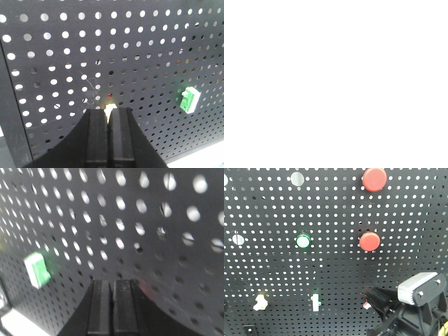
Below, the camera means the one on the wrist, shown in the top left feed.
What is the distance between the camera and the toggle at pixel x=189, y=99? 247 mm
